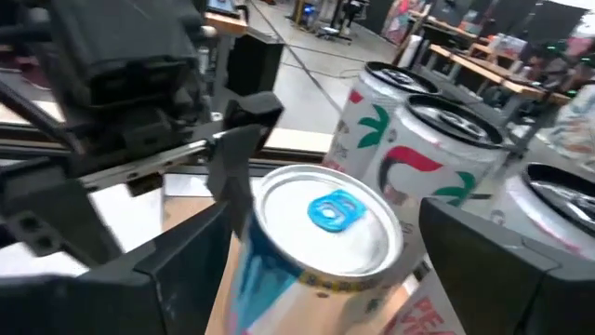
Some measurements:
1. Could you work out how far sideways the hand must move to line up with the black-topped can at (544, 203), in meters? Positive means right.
0.076
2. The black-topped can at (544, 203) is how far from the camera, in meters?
0.105
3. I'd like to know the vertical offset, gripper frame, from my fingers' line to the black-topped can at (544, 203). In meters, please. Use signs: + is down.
-0.007
